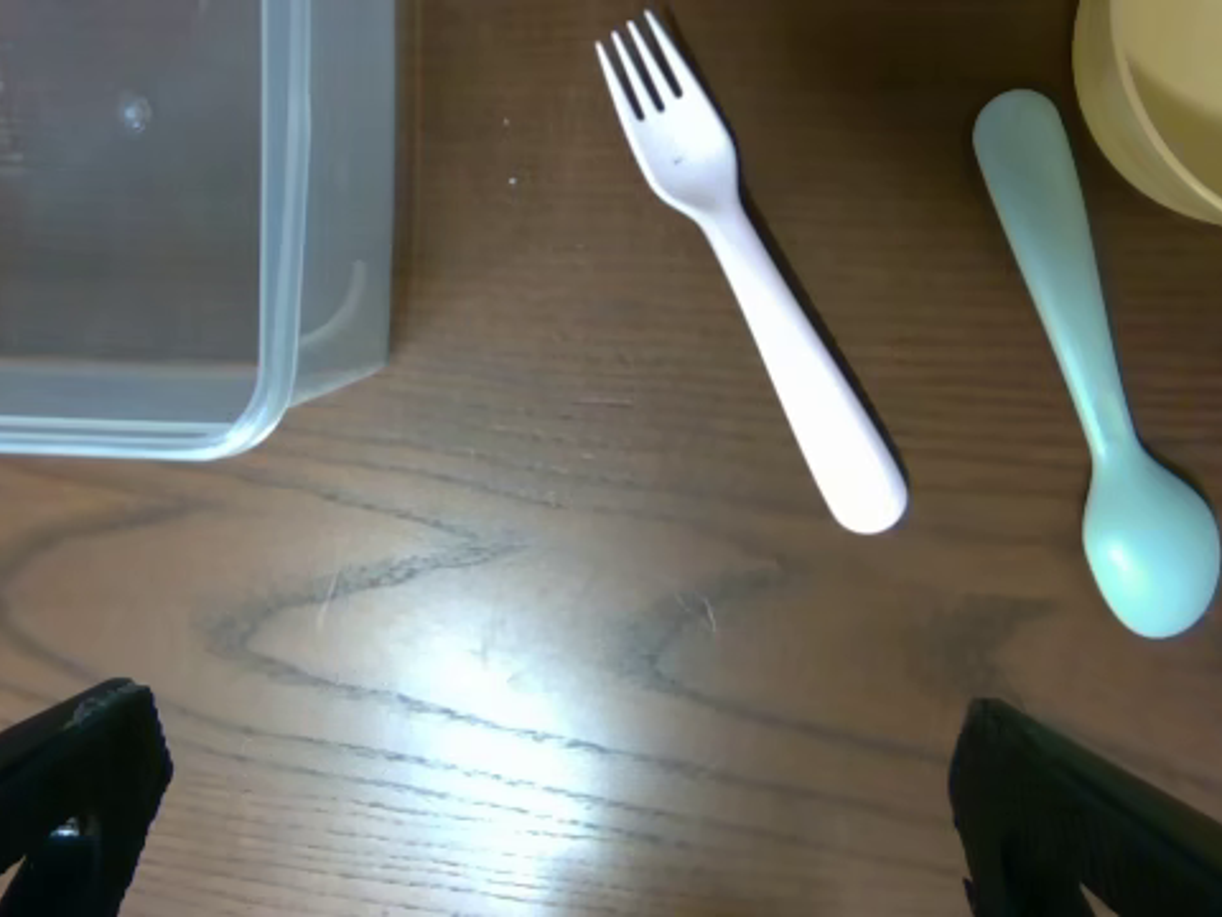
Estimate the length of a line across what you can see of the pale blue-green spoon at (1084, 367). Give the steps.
Physical size ~ 15.6 cm
Opposite edges: (985, 109), (1184, 627)
Size in pixels = sqrt((1184 - 985)**2 + (627 - 109)**2) = 555 px
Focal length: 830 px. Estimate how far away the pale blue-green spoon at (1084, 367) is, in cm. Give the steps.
Depth = focal length * physical size / size in pixels = 830 * 15.6 / 555 = 23.3 cm
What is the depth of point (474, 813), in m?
0.282
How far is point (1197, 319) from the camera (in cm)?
22.6
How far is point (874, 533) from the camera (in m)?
0.248
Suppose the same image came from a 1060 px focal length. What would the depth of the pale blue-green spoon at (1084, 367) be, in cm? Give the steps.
Depth = focal length * physical size / size in pixels = 1060 * 15.6 / 555 = 29.8 cm
